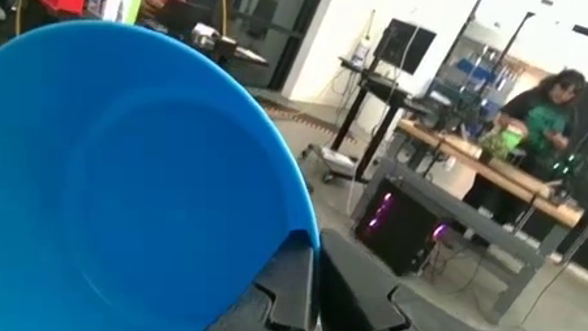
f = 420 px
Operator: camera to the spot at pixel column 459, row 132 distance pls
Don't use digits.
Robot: three hundred forty-five centimetres
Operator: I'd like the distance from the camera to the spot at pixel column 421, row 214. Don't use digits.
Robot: two hundred seventy-eight centimetres
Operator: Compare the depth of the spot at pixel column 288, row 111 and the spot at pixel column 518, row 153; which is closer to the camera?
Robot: the spot at pixel column 518, row 153
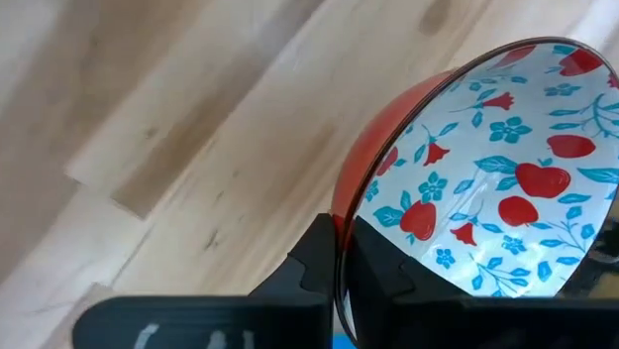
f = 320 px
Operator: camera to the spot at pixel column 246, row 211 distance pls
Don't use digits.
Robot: nineteen centimetres
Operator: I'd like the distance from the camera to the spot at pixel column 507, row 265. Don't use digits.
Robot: fifteen centimetres
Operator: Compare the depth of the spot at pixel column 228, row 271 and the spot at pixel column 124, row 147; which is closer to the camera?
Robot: the spot at pixel column 124, row 147
